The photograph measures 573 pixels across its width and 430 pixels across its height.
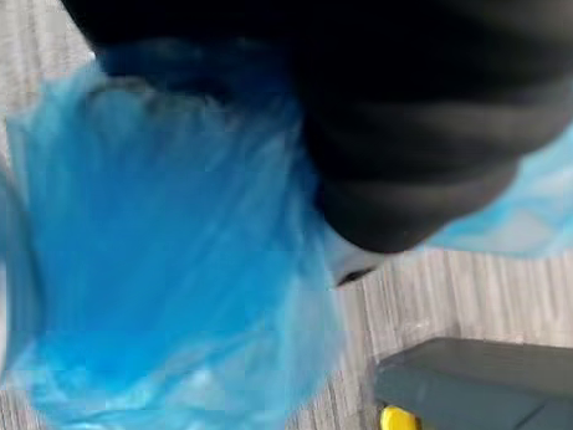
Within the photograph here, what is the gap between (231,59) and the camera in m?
0.07

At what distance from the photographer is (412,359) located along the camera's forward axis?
0.74 m

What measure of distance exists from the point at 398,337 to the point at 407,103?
2.875ft

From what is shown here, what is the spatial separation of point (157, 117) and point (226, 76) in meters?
0.02

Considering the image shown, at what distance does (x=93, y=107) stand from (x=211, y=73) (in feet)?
0.09

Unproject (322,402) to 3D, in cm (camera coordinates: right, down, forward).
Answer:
(7.0, 36.3, 71.1)

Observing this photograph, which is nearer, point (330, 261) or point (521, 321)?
point (330, 261)

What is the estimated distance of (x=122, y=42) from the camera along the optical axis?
2.75 inches

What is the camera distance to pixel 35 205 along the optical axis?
0.08m

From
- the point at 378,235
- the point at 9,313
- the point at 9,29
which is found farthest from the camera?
the point at 9,29

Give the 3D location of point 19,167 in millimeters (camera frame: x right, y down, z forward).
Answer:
(-63, -11, 84)

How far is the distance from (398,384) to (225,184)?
2.458ft

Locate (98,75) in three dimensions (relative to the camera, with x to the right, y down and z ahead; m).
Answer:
(-0.038, -0.028, 0.075)

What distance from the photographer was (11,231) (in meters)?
0.09

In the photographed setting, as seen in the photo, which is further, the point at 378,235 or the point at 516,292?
the point at 516,292

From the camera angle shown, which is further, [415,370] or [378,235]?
[415,370]

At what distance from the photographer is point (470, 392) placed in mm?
588

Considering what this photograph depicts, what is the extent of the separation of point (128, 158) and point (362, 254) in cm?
5.2

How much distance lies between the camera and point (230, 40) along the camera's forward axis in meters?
0.07

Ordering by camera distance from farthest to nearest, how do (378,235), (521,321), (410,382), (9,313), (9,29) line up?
(521,321) → (410,382) → (9,29) → (9,313) → (378,235)

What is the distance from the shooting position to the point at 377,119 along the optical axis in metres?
0.05

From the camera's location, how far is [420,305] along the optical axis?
903 mm
